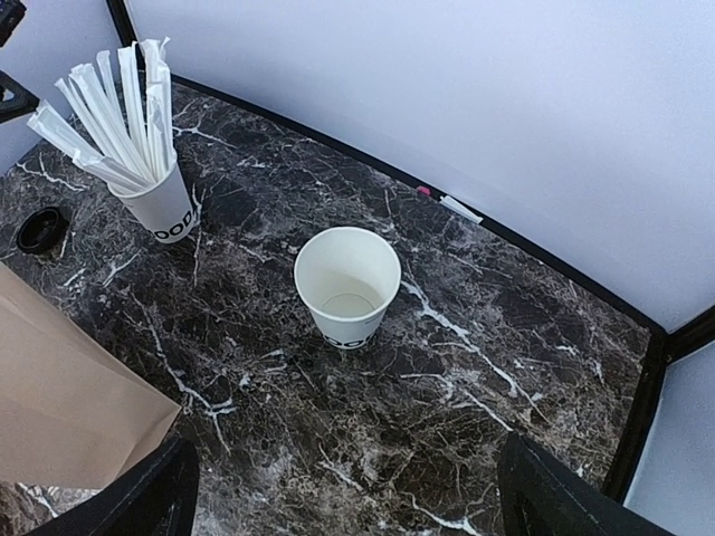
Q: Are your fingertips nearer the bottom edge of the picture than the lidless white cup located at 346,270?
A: Yes.
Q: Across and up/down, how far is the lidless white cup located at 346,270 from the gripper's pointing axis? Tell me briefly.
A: Move 0.1 in to the left and 2.9 in down.
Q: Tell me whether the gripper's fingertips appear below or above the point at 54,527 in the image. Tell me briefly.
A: In the image, the gripper's fingertips are above the point at 54,527.
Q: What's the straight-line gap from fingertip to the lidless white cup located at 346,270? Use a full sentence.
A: The gap between the jaw tips and the lidless white cup located at 346,270 is about 11.1 in.
